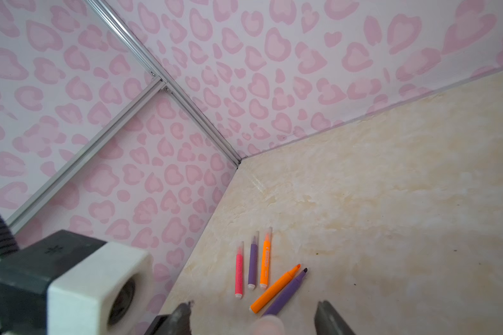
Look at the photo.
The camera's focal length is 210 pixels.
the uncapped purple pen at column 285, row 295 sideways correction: Right: 62 mm
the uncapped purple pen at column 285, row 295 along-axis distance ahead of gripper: 192 mm
